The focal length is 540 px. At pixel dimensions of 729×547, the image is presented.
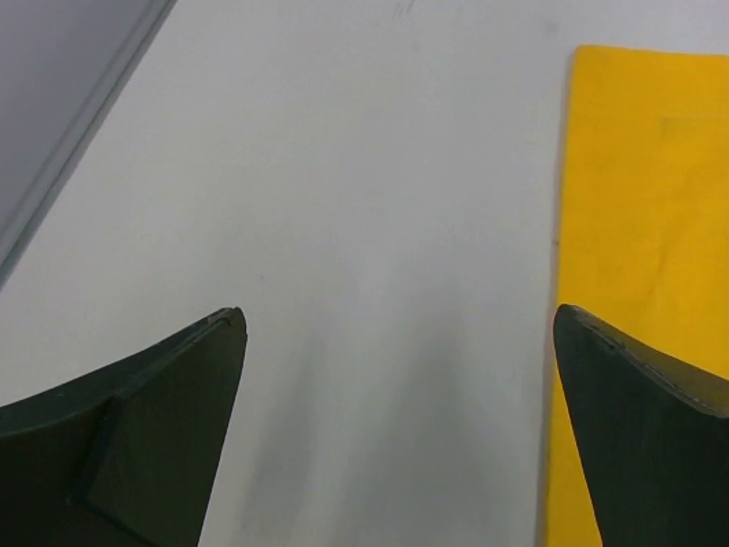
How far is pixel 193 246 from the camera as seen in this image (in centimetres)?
27.1

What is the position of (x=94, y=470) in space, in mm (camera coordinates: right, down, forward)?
(-40, 29, 82)

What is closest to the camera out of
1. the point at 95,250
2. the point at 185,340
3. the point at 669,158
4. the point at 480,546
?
the point at 185,340

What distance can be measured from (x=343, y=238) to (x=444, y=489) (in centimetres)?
12.0

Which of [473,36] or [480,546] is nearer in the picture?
[480,546]

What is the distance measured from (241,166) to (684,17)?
26.6 centimetres

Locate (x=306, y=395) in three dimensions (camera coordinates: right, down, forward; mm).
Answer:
(-24, 50, 225)

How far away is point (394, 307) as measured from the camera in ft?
0.78

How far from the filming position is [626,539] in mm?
102

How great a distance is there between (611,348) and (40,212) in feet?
1.00

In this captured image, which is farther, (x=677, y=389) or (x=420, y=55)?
(x=420, y=55)

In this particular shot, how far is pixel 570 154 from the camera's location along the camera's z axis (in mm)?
259

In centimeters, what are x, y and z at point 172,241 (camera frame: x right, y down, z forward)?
(-9.6, -1.6, 27.4)

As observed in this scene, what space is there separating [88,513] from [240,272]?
0.18 meters

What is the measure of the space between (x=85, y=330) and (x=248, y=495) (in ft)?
0.38

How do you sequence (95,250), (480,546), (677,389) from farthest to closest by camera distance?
(95,250) > (480,546) > (677,389)

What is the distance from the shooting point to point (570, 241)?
0.24 meters

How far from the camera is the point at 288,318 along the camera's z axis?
0.24 meters

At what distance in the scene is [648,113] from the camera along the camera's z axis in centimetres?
26.3

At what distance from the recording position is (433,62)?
0.999 ft

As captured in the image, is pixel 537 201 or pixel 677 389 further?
pixel 537 201

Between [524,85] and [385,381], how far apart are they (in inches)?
7.02

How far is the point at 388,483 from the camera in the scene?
204 mm
